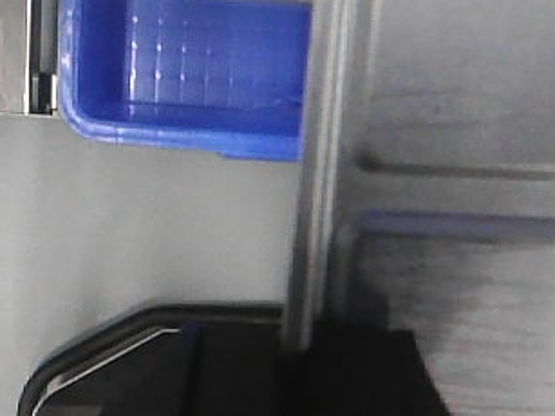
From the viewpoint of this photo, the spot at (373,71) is 12.3 cm away.
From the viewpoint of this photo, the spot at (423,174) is 12.8 cm away.
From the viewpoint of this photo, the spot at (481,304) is 13.4 cm away.
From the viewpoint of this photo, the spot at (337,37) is 12.0 cm away.
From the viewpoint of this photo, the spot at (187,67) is 80.5 cm away.
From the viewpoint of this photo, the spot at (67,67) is 65.5 cm away.
